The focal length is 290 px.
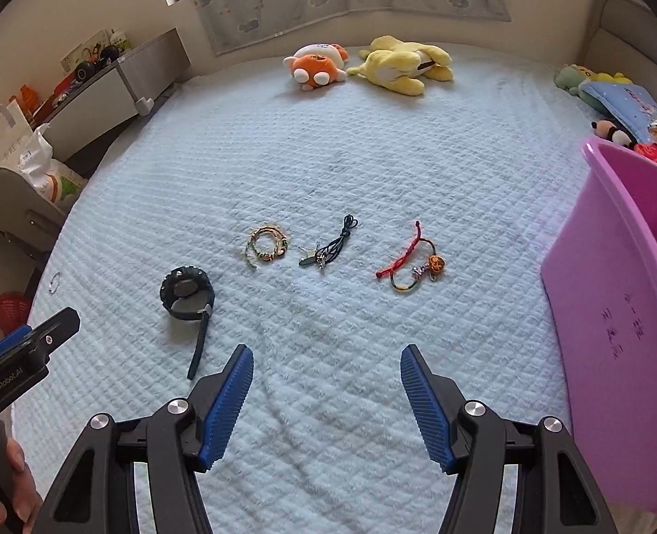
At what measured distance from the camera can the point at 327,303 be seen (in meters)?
0.304

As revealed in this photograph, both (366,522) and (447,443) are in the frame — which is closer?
(447,443)

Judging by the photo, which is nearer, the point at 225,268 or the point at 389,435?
the point at 389,435

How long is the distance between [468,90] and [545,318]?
590 mm

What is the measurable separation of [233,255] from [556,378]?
1.394 ft

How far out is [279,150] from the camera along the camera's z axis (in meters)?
0.466

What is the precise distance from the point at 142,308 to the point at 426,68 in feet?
2.588

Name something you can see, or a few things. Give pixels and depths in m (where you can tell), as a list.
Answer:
- blue book (621, 105)
- black watch (186, 294): 0.330 m
- orange bead (437, 263): 0.305 m
- gold beaded bracelet (267, 243)
- pink bin (625, 321)
- thin silver ring (53, 282)

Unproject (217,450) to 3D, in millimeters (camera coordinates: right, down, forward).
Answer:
(-34, 55, 68)

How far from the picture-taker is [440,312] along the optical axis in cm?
28.3

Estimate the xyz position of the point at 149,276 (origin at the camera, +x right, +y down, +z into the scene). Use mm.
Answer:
(-268, 9, 365)

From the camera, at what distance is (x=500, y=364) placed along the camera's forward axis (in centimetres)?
24.4

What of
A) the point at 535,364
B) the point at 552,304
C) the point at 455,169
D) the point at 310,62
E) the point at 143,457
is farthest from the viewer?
the point at 310,62

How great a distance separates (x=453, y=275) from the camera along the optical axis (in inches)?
11.99

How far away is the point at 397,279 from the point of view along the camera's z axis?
31.1 cm

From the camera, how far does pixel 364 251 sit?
336mm

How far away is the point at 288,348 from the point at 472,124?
1.754ft

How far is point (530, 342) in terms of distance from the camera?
0.248 metres
